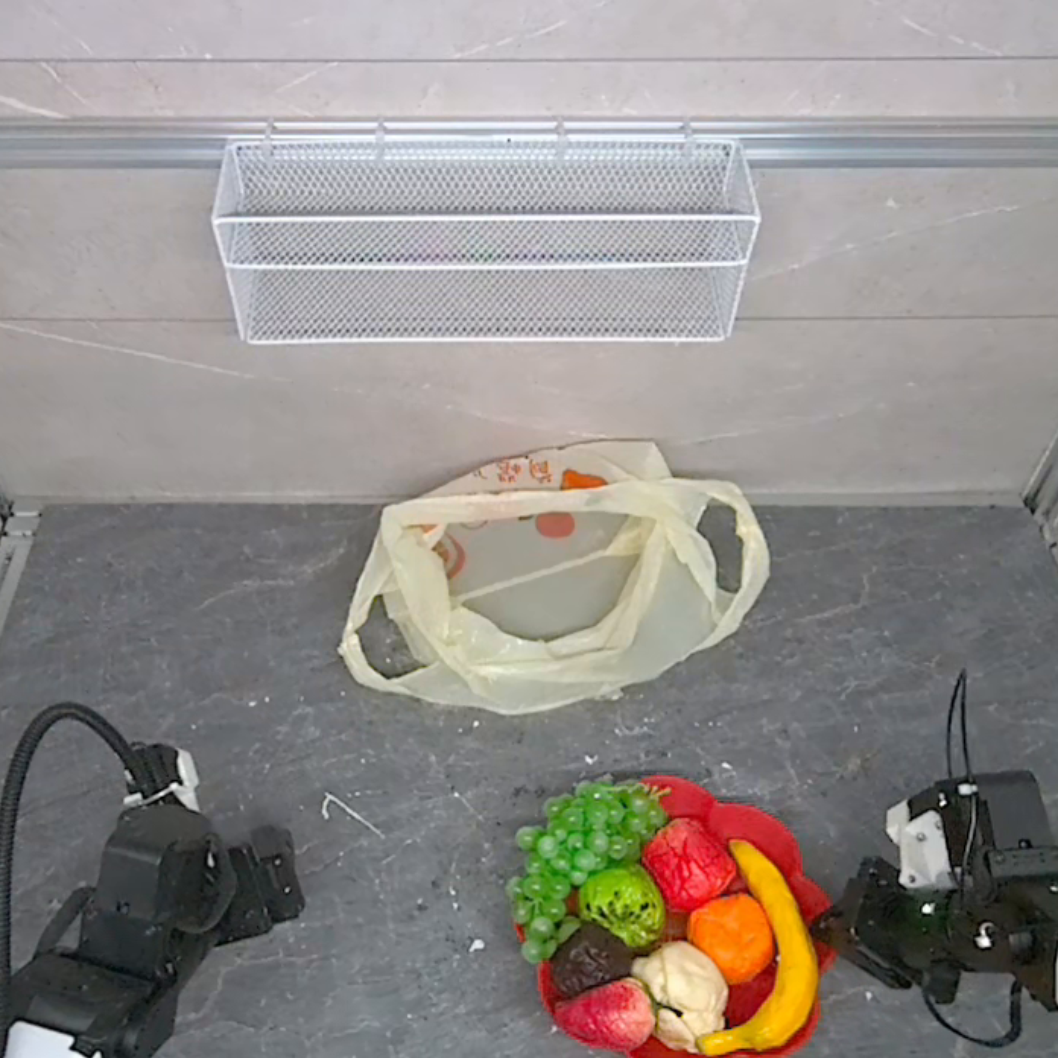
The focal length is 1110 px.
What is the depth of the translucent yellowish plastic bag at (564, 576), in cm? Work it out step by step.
Physical size ~ 37.7 cm
Opposite edges: (367, 576), (762, 576)
Apparent size = 762 - 367 = 395 px
Distance from the camera = focal length * physical size / apparent size = 1110 * 37.7 / 395 = 105.9 cm
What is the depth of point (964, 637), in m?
1.120
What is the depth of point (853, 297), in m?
1.074
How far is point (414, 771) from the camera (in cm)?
101.8
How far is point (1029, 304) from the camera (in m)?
1.074
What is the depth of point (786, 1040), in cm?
80.2
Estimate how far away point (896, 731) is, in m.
1.048
